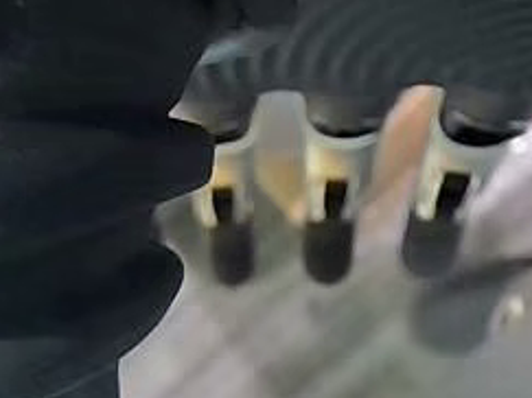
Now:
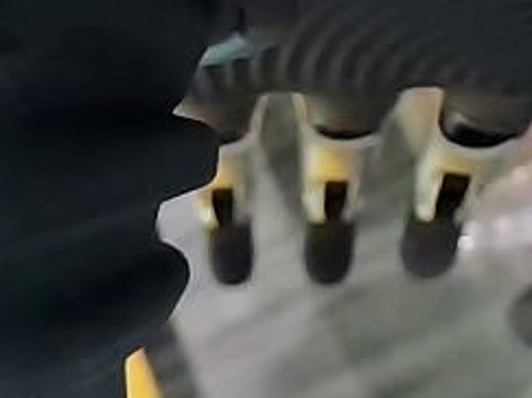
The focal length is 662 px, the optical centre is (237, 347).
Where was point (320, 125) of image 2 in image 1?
on the gripper
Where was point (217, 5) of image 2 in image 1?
on the gripper
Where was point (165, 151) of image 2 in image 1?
on the gripper
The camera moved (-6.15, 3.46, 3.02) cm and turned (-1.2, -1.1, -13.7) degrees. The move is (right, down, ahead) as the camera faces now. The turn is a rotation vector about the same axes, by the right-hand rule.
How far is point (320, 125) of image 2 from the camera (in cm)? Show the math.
In image 1: it moves with the camera, so can't triangulate
Estimated depth ≈ 14.8 cm
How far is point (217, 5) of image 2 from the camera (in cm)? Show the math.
In image 1: it moves with the camera, so can't triangulate
Estimated depth ≈ 7.0 cm
